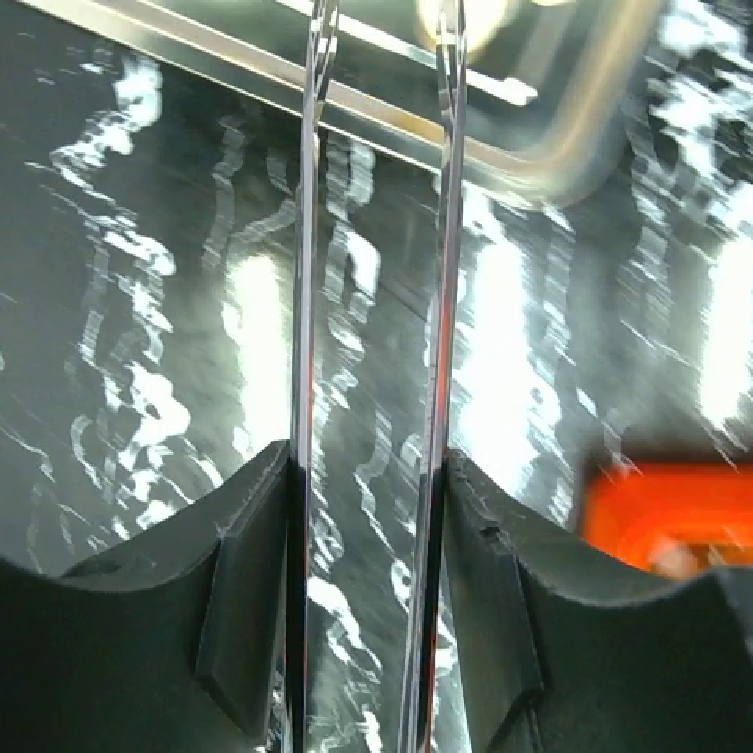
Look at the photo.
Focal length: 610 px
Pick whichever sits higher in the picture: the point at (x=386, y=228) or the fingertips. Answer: the point at (x=386, y=228)
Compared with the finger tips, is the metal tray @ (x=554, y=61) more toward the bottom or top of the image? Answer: top
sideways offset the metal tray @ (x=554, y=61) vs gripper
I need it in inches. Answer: right 3.1 in
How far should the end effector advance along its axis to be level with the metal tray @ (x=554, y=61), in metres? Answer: 0.198 m
